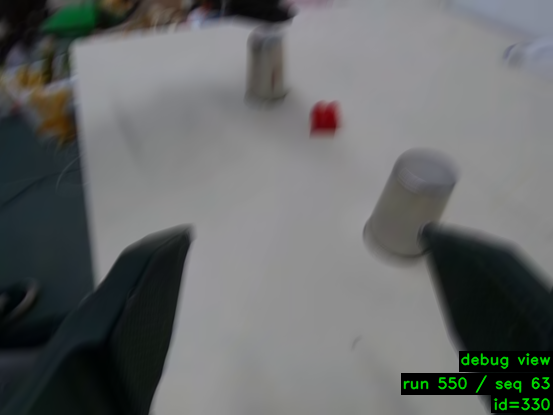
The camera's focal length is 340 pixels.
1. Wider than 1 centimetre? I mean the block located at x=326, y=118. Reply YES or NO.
YES
